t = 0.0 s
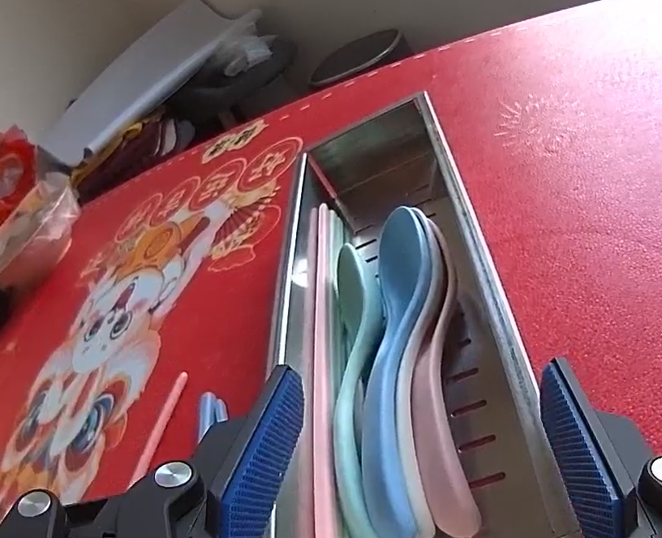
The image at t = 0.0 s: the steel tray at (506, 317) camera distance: 151 millimetres
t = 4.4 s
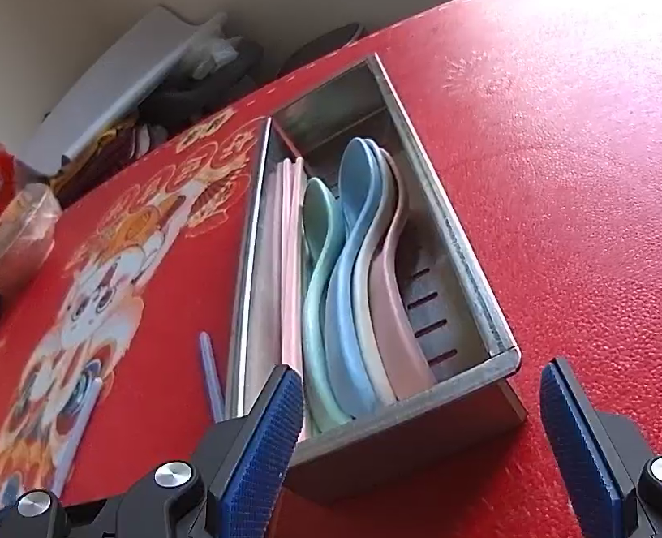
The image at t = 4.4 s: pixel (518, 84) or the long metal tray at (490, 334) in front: The long metal tray at (490, 334)
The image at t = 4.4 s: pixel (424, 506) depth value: 145 millimetres
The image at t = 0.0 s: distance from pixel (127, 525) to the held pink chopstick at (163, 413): 233 millimetres
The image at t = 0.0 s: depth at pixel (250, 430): 98 millimetres
